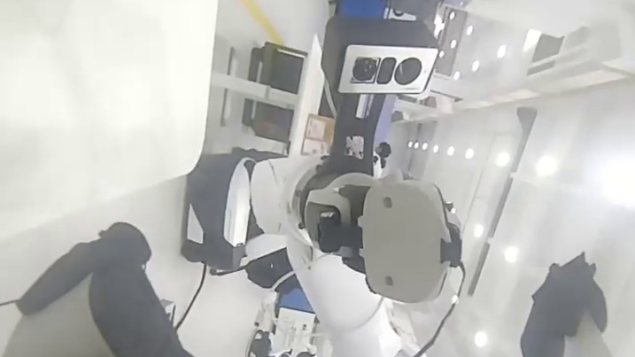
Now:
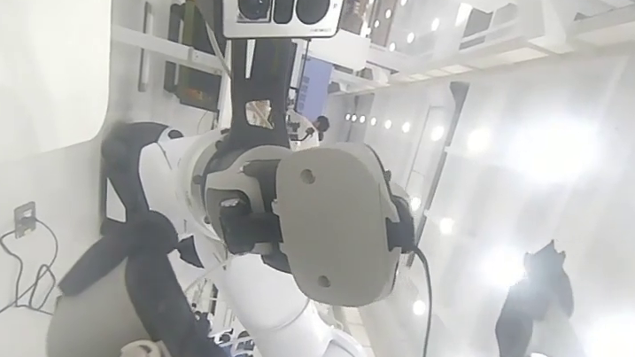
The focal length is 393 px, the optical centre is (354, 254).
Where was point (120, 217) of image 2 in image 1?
[197, 237]
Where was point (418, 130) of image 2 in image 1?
[482, 156]
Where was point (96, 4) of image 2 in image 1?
[201, 60]
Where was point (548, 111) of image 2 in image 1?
[626, 135]
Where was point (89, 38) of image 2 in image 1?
[193, 88]
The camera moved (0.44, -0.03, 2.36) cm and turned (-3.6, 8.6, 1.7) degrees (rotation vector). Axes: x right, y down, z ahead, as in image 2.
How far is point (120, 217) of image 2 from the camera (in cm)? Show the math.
Match in image 1: (197, 237)
Lens distortion: small
Without the rotation = (197, 237) rotated by (3.6, -8.6, -1.7) degrees = (122, 216)
Parallax in x = 122 − 120 = 2 px, too small to triangulate
Estimated depth ≈ 203.6 cm
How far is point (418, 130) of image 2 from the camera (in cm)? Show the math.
Match in image 1: (482, 156)
Lens distortion: small
Without the rotation = (482, 156) rotated by (3.6, -8.6, -1.7) degrees = (418, 130)
Parallax in x = 418 − 418 = 0 px, too small to triangulate
Estimated depth ≈ 687.5 cm
